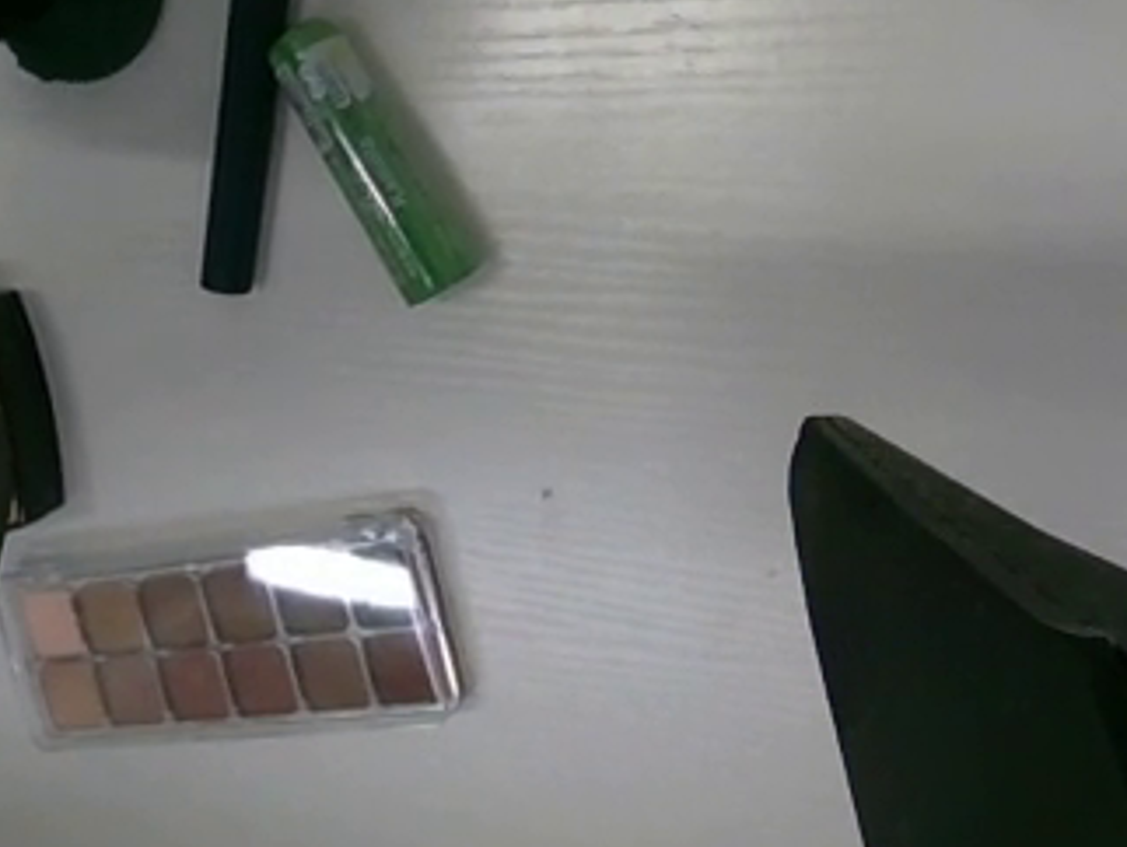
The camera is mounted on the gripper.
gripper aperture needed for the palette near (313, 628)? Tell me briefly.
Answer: For the palette near (313, 628), the width is 5.1 cm.
